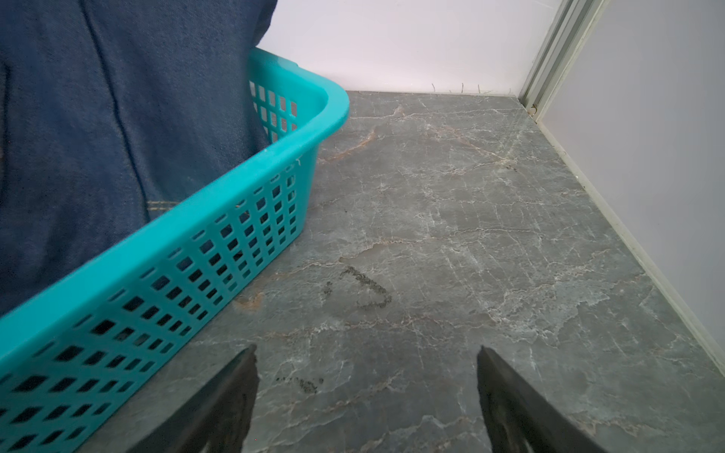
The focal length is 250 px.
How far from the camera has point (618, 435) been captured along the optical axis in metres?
0.139

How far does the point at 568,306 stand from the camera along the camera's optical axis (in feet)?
0.603

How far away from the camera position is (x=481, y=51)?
36.2cm

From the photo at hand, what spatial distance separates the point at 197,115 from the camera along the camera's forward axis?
0.146 metres

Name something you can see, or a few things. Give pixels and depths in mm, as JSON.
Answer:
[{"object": "trousers", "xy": [99, 117], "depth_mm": 129}, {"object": "basket wall", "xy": [197, 251], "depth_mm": 117}]

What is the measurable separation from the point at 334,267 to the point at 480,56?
36.0cm

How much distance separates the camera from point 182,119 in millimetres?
145

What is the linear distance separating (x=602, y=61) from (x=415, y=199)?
287mm

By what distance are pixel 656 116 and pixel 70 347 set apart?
0.448 m

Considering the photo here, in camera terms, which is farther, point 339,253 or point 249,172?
point 339,253

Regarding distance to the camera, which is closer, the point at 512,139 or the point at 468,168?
the point at 468,168

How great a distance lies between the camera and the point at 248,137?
6.24 inches

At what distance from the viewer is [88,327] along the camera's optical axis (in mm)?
91

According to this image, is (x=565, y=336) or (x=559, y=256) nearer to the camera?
(x=565, y=336)

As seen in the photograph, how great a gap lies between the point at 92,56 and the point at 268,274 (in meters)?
0.144

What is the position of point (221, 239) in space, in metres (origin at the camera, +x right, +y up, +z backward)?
(-0.071, -0.010, -0.125)

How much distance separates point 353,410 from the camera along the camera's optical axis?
142 mm

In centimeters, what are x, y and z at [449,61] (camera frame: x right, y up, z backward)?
(12.2, 21.4, -36.9)
